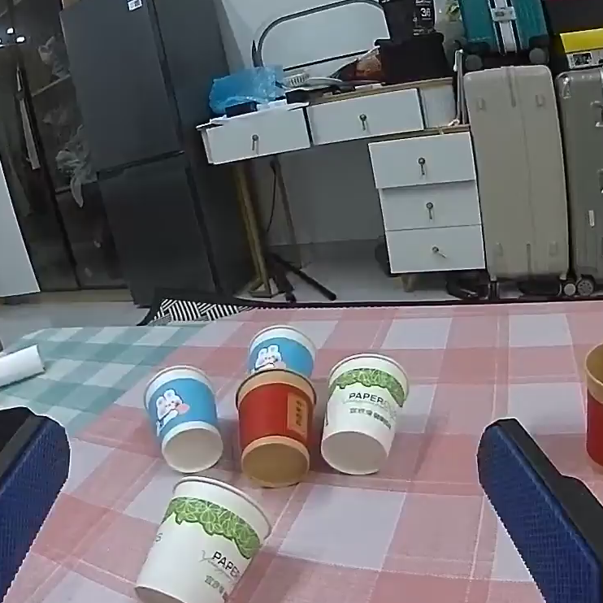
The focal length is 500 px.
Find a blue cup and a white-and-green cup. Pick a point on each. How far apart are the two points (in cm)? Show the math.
Blue cup: pixel (180, 393), depth ≈ 44.9 cm
White-and-green cup: pixel (211, 533), depth ≈ 28.0 cm
Difference across the image ≈ 7.2 cm
Depth difference = 44.9 − 28.0 = 16.9 cm
Distance = √(difference across the image² + depth difference²) = √(7.2² + 16.9²) = 18.4 cm
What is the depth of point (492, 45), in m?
1.362
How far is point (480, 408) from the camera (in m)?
0.423
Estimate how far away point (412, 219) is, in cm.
168.0
